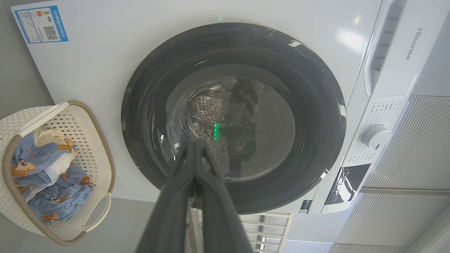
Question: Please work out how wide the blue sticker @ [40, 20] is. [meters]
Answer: 0.066 m

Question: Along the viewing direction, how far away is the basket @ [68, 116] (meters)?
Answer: 0.469 m

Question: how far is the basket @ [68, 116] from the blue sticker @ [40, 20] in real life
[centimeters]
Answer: 20.9 cm

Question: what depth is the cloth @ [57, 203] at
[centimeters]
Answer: 42.4 cm

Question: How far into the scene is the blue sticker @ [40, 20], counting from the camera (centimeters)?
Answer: 38.4 cm

